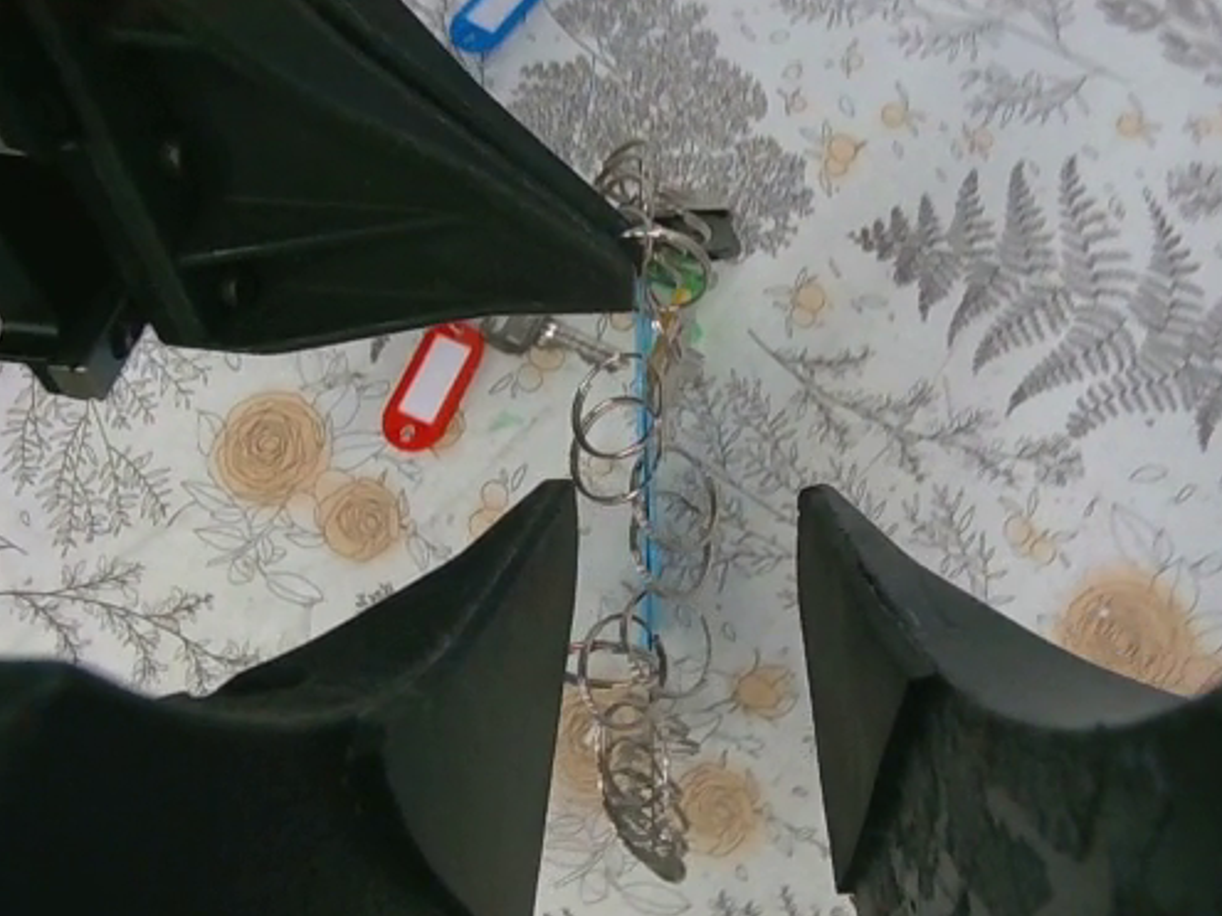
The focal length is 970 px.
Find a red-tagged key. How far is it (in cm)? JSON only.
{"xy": [430, 386], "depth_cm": 32.8}
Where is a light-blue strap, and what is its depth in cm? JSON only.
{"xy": [650, 529], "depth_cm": 31.7}
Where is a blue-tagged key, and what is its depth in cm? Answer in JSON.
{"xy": [490, 8], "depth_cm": 36.4}
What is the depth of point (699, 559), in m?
0.315
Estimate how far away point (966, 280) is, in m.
0.341
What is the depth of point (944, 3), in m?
0.371
